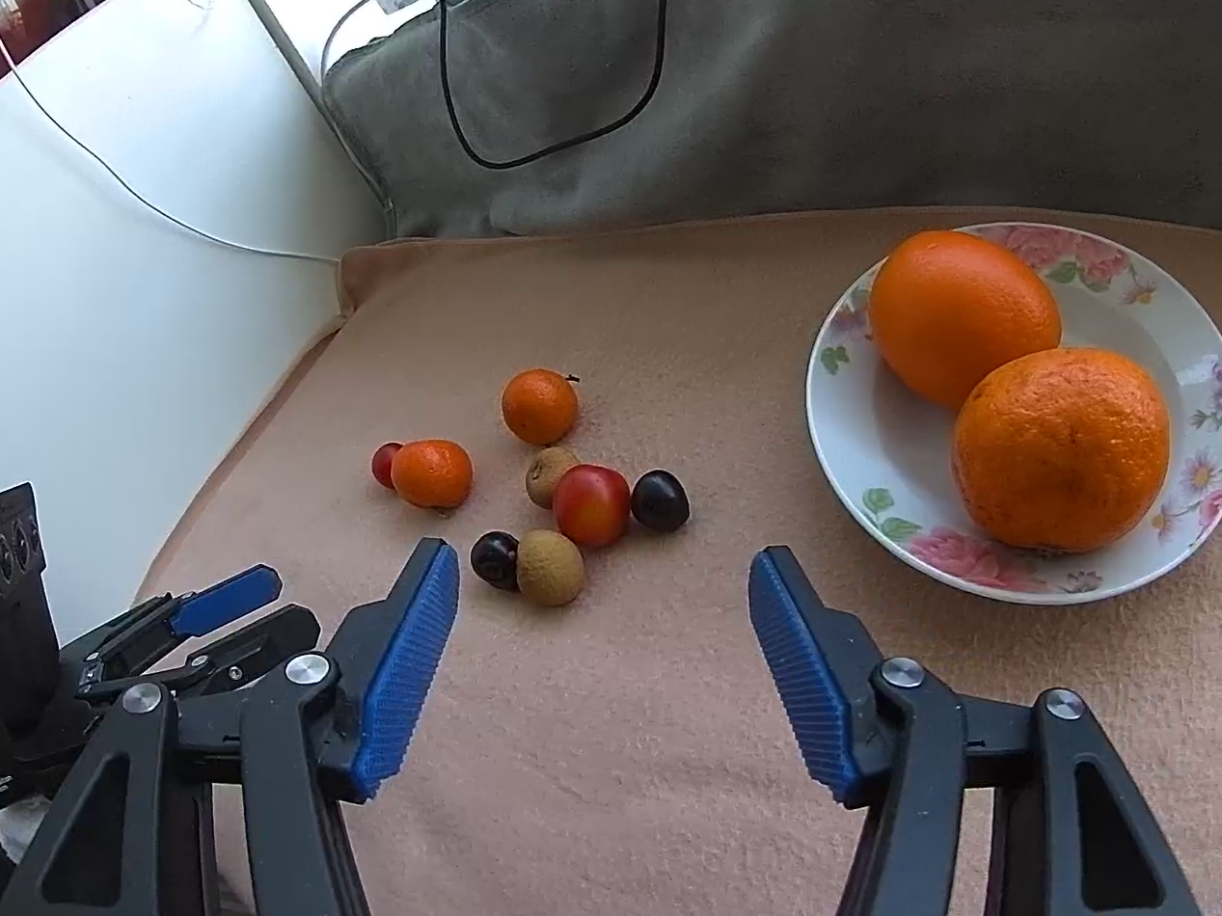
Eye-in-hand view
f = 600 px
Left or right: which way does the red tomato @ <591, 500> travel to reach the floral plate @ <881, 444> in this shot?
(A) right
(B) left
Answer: (A) right
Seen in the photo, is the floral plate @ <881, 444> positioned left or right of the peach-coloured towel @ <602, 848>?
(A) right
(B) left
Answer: (A) right
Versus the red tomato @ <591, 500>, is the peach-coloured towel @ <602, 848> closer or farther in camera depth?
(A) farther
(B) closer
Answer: (B) closer
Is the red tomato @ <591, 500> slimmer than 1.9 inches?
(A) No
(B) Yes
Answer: (B) Yes
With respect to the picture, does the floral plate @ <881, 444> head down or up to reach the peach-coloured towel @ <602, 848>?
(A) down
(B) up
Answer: (A) down
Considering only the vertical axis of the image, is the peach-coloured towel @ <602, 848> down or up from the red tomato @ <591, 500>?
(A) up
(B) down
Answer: (B) down
